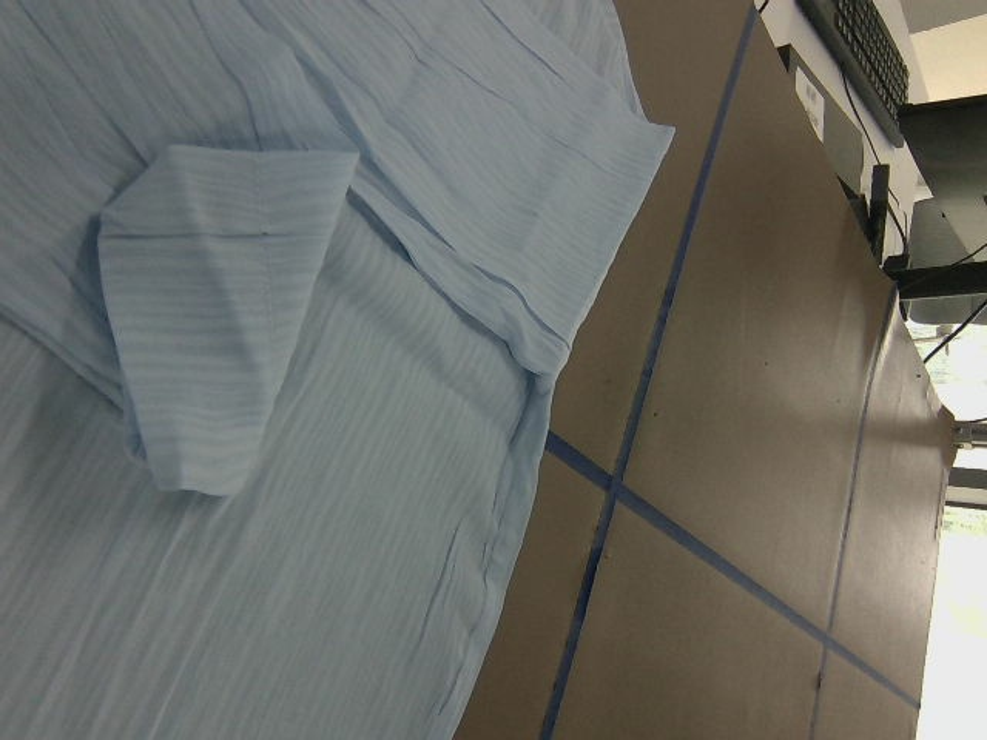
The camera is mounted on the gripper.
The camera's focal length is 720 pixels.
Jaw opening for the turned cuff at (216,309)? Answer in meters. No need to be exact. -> I'd say 0.07 meters.
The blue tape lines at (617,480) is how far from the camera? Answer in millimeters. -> The depth is 417 millimeters.
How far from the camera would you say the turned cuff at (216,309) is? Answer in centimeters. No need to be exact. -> Its depth is about 24 centimeters.
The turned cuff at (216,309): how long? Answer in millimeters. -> It's about 103 millimeters long.
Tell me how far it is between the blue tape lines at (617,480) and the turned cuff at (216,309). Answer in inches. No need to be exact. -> About 10 inches, straight-line.
